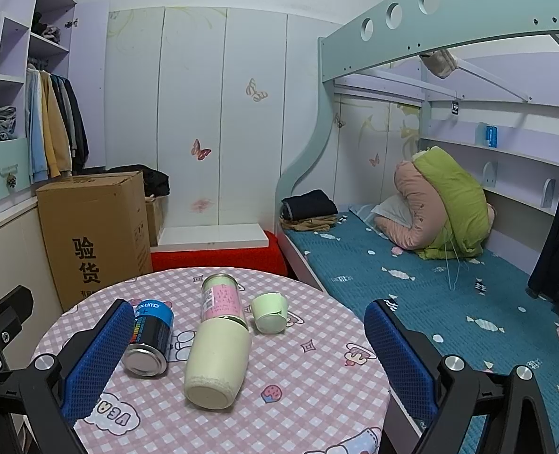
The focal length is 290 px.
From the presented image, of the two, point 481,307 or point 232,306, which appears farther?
point 481,307

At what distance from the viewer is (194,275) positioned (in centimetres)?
63.6

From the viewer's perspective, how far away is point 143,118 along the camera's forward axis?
5.148ft

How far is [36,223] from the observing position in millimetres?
936

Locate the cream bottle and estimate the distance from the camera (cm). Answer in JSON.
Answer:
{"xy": [219, 355], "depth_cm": 32.0}

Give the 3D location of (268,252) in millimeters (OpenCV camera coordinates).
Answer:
(-63, 144, 1638)

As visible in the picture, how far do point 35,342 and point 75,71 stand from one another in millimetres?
1551

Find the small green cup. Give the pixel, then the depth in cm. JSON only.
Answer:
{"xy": [269, 313], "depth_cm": 44.1}

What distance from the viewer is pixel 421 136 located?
2.014 meters

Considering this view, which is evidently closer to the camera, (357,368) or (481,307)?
(357,368)

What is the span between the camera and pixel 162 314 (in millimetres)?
398

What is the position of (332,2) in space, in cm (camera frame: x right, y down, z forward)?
(43.0, -158.9, 158.5)

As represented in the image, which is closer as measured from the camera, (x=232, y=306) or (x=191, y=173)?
(x=232, y=306)

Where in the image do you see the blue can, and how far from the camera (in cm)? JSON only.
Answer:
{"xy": [150, 336], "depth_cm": 34.1}

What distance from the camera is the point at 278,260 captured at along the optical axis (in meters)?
1.644

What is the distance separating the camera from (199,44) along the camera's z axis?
150.3 centimetres

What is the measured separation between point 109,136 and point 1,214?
0.951 meters

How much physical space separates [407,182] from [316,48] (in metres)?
1.063

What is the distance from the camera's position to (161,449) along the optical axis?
23.4 cm

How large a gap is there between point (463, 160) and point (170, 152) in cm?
192.5
